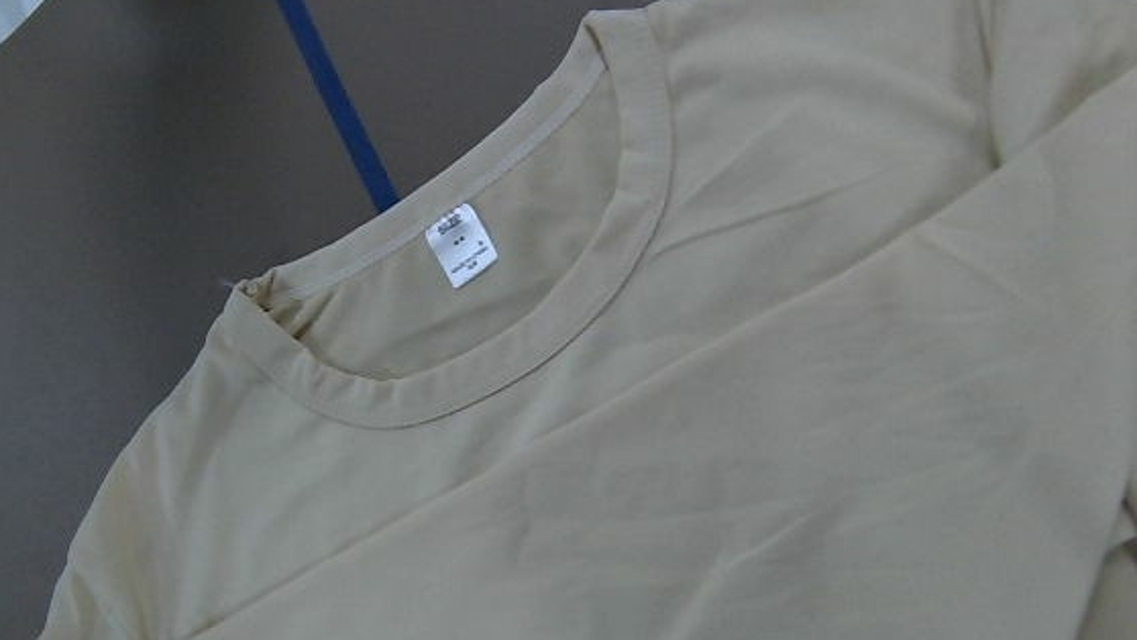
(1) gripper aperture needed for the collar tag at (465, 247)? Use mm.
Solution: 21 mm
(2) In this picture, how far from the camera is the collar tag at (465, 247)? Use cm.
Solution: 34 cm
